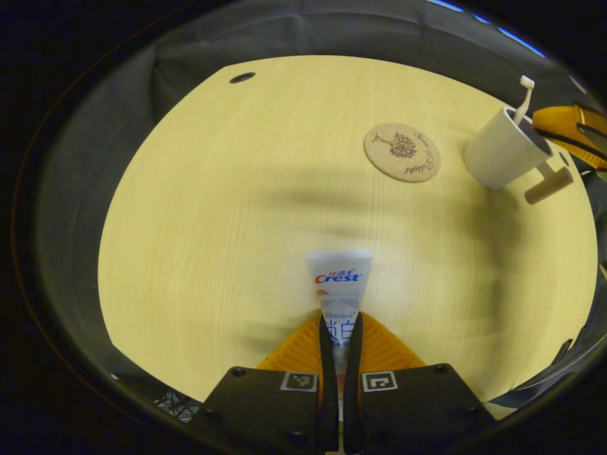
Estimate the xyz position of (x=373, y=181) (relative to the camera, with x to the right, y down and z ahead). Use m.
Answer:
(0.066, -0.052, 0.181)

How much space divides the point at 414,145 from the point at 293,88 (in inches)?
8.11

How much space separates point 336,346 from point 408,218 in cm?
13.8

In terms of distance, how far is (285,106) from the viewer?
0.22 metres

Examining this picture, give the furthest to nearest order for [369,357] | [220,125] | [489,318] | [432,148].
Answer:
[220,125]
[432,148]
[489,318]
[369,357]

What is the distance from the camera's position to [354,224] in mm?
171

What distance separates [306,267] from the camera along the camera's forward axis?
16.5cm

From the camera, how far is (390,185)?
0.18 meters

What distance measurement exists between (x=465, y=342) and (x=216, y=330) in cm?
25.3

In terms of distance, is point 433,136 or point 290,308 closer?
point 290,308

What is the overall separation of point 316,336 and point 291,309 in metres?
0.05

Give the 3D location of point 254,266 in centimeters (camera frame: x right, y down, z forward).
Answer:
(-4.4, 3.8, 17.0)

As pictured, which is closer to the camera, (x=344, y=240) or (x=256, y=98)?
(x=344, y=240)

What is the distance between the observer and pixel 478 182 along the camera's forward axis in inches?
6.71

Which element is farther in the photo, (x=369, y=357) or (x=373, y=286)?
(x=373, y=286)

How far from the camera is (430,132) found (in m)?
0.20

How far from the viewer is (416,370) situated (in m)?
0.06

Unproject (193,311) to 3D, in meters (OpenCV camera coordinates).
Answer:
(-0.114, 0.093, 0.164)

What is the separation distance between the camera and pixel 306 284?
161mm

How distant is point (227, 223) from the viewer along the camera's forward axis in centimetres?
18.3

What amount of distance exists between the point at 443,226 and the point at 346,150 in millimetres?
134

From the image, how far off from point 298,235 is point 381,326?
10.7 centimetres

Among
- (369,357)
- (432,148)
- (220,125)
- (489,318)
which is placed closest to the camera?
(369,357)
